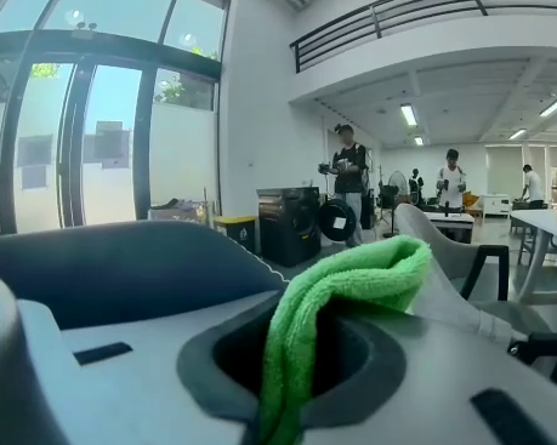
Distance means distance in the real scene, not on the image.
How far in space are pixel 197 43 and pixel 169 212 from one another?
2.433m

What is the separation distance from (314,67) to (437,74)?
1.902m

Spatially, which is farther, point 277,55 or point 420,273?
point 277,55

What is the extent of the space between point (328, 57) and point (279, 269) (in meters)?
3.206

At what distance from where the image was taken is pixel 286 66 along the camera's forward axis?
8.266 feet

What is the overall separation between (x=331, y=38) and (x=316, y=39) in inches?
12.45

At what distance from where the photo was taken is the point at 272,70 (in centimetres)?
235.1

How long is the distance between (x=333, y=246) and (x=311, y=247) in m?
0.494

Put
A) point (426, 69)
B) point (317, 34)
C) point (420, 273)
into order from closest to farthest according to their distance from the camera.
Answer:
point (420, 273) < point (426, 69) < point (317, 34)

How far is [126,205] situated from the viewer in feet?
5.629

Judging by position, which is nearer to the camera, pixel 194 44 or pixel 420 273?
pixel 420 273

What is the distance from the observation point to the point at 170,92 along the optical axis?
1.800 meters

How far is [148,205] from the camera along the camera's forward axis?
184.9 cm

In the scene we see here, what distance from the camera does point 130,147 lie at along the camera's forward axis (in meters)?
1.628

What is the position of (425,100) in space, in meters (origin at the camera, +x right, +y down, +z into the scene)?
(2.746, -2.262, 2.345)

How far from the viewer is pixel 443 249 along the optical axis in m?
0.425

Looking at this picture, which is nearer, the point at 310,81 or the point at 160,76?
the point at 160,76

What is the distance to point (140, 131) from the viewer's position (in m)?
1.645

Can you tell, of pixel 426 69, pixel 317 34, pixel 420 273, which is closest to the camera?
pixel 420 273

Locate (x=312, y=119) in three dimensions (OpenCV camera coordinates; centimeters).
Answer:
(64.4, -200.9, 317.9)

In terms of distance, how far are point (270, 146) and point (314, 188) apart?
1.052 m

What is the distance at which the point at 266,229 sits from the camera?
6.790 feet

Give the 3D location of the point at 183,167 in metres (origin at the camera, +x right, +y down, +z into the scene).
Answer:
(-1.177, -0.650, 2.077)
